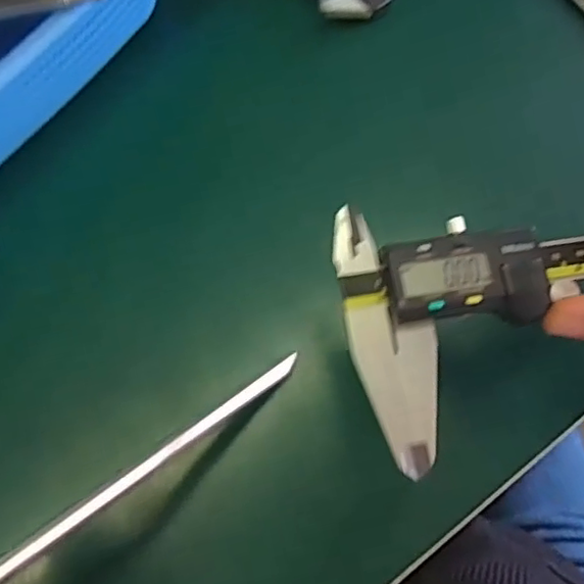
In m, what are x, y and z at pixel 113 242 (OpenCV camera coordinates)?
(-0.098, -0.029, 0.342)

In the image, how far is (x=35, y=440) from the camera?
31.0 cm

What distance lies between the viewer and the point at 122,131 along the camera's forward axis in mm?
350

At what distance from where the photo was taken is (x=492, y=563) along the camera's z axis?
1.182 ft

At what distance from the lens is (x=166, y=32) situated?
361 millimetres

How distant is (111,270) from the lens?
0.340 metres

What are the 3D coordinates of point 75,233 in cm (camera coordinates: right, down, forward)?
(-11.7, -3.3, 33.7)

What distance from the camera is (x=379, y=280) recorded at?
8.96 inches

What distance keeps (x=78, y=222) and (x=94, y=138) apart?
49 millimetres

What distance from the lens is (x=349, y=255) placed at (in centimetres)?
23.0

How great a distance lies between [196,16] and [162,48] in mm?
30

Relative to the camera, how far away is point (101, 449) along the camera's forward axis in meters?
0.315

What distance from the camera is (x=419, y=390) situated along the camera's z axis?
222 millimetres

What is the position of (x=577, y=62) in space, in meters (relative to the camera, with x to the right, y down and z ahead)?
(0.173, -0.140, 0.362)
